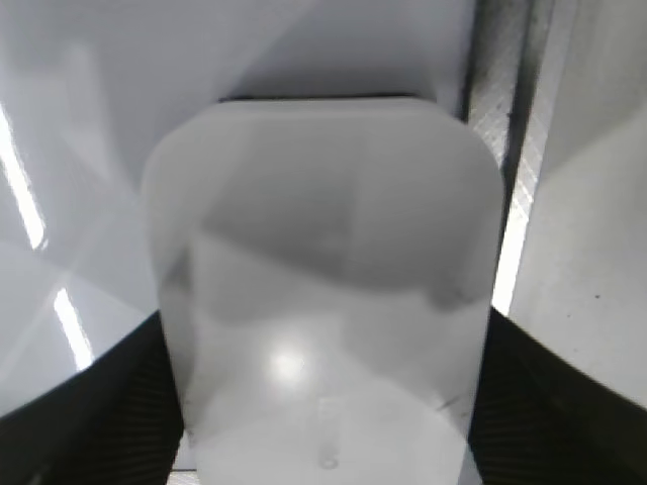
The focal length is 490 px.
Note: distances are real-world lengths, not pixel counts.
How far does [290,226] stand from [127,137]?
4.5cm

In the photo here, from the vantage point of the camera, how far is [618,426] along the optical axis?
69 millimetres

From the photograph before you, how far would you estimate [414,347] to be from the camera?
0.317ft

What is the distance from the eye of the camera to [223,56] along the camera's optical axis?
0.097m

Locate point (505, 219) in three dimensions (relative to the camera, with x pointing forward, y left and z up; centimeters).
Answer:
(11.6, -4.2, 0.1)

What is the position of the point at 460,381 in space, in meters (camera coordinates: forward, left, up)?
(0.100, -0.027, -0.032)

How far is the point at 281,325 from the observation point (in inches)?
3.71

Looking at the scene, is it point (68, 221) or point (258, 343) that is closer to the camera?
point (258, 343)

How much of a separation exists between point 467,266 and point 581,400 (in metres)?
0.027

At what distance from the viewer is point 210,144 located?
83 millimetres

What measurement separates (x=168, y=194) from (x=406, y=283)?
0.045m

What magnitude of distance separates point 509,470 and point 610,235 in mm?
75

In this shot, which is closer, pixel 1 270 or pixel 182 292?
pixel 182 292

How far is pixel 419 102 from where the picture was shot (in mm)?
86

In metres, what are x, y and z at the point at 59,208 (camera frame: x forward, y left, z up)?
(0.115, 0.062, 0.004)

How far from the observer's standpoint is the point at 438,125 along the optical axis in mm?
82

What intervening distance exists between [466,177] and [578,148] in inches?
2.07

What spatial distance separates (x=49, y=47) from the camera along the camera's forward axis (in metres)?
0.096

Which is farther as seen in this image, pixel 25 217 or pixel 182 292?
pixel 25 217

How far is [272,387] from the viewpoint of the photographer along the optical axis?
0.100 metres

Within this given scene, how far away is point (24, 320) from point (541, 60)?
141 mm
